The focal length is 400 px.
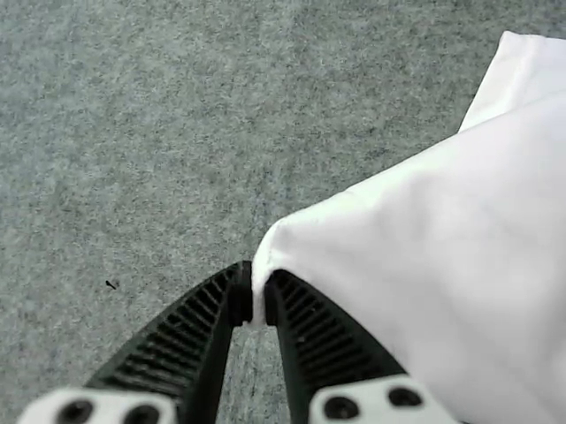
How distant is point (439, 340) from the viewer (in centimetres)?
15.7

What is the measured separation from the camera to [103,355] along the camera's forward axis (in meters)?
0.22

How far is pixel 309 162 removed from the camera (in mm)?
215

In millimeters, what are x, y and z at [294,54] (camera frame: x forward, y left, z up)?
(235, -13, 89)

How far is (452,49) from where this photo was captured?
20.7 centimetres

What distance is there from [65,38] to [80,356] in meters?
0.23

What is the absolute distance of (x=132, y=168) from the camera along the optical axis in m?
0.25

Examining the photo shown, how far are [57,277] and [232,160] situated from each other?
12.9 centimetres

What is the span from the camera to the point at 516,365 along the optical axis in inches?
5.89

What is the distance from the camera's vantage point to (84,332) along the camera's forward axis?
23.0 centimetres

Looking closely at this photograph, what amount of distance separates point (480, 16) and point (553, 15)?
0.03 m

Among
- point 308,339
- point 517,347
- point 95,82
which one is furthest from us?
point 95,82

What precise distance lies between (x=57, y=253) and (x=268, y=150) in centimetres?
14.7

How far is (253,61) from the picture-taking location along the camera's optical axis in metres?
0.24

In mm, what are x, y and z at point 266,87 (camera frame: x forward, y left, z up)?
(235, 3, 70)

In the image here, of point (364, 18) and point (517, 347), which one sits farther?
point (364, 18)

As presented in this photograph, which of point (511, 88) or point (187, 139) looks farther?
point (187, 139)

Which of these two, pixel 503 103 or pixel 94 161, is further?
pixel 94 161

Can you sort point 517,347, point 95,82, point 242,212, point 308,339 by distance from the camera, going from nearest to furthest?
point 308,339 → point 517,347 → point 242,212 → point 95,82

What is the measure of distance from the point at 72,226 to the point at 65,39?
0.15 meters

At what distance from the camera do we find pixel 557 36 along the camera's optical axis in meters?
0.19

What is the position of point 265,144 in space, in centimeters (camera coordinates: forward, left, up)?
(22.6, 0.3, 3.5)

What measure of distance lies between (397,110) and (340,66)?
4.2 cm
